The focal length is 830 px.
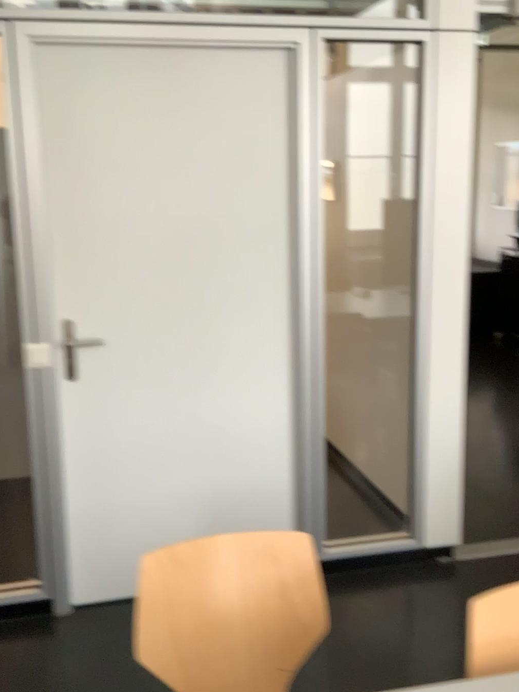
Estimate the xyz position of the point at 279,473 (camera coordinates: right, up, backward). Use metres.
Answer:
(0.08, -0.51, -3.31)

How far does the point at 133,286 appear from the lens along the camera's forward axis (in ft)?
9.98

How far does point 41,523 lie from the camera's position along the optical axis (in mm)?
3118

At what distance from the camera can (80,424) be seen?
10.1 ft

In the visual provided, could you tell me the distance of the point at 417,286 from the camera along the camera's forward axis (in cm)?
363

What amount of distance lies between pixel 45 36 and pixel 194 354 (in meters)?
1.23

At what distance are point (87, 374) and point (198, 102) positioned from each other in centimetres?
107

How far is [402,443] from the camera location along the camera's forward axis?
3.92m

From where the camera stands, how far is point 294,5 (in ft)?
11.1

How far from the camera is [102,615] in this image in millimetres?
3143

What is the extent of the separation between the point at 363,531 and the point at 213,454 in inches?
41.1

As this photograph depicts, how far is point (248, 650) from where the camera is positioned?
1.88m

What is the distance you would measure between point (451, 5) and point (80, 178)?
151 cm

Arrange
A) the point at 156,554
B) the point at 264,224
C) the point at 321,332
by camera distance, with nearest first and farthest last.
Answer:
1. the point at 156,554
2. the point at 264,224
3. the point at 321,332

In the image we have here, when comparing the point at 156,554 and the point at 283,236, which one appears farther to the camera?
the point at 283,236

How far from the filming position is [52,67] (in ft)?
9.21

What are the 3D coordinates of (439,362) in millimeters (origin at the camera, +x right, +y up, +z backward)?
(763, -70, -3475)

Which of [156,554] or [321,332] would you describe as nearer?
[156,554]

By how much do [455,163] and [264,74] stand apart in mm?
841

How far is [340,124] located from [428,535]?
7.04 ft

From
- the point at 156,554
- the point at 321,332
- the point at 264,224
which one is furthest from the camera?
the point at 321,332

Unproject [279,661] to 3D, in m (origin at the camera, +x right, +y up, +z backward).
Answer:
(0.04, -0.72, -1.89)
